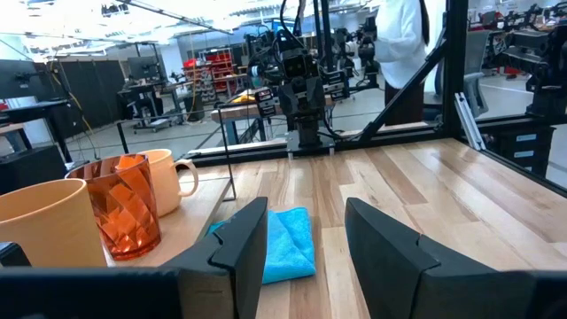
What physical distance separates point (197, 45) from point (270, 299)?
526.6 centimetres

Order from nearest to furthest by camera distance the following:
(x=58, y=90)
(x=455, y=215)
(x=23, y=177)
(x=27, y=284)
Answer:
(x=27, y=284)
(x=455, y=215)
(x=23, y=177)
(x=58, y=90)

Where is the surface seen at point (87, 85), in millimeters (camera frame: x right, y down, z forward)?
(-3186, -1230, 4568)

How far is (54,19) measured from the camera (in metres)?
4.325

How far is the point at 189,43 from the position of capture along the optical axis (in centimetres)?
488.9

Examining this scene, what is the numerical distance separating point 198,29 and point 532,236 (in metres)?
5.259

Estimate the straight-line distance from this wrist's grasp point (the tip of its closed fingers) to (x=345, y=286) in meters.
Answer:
0.251

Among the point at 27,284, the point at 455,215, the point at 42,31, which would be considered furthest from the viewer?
the point at 42,31

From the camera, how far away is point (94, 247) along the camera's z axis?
258 mm

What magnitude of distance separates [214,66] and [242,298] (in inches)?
208.68

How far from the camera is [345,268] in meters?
0.347

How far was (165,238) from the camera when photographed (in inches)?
15.17

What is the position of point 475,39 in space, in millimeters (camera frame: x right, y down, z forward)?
(1652, -1067, 2470)

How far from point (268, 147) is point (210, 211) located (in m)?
0.404

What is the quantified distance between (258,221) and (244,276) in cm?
1.9

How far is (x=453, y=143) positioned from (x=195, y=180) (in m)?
0.604

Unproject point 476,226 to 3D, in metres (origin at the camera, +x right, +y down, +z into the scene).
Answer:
(0.261, 0.088, 0.388)

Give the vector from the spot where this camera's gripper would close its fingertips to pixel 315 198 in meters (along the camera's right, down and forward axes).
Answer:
(0.046, 0.048, 0.424)

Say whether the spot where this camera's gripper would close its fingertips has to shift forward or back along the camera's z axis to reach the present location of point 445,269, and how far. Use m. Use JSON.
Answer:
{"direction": "back", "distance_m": 0.052}

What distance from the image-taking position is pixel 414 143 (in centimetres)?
72.7

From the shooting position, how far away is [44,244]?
0.712 ft

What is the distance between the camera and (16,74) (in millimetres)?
3414

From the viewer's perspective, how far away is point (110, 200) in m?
0.309

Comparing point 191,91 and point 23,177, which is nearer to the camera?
point 23,177

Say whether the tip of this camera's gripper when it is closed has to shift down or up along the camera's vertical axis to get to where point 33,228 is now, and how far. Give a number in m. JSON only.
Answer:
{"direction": "down", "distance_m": 0.030}

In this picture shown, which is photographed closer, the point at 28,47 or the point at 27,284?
the point at 27,284

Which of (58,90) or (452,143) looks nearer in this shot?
(452,143)
